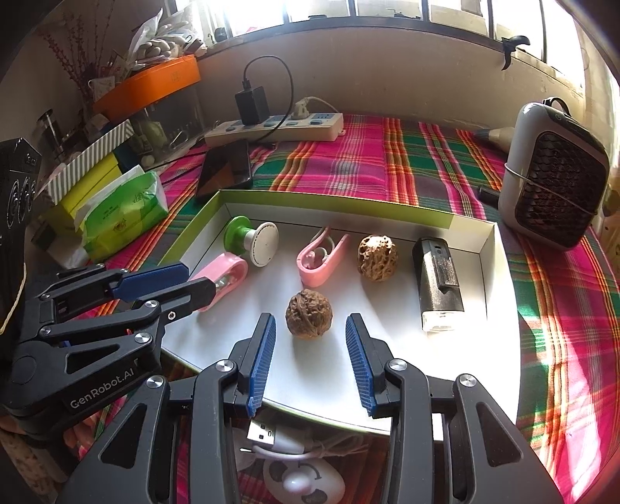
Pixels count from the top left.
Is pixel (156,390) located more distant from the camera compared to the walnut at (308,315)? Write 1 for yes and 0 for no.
0
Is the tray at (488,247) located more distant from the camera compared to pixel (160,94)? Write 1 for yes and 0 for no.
0
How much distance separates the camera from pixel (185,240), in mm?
Approx. 180 millimeters.
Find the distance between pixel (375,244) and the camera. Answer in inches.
Approx. 5.9 inches.
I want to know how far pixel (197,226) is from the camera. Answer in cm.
Approx. 19.1 centimeters.
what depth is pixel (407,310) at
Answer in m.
Approx. 0.147 meters.
